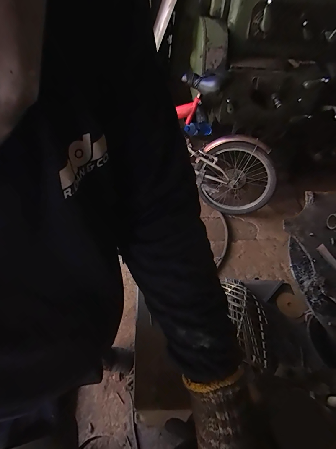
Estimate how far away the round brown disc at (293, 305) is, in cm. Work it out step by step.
Endpoints: (279, 294), (301, 316)
Actual size: about 9.6 cm
Apparent size = sqrt((301 - 279)^2 + (316 - 294)^2) = 31 px
Focal length: about 260 px
Depth = focal length * actual size / apparent size = 260 * 9.6 / 31 = 80.5 cm
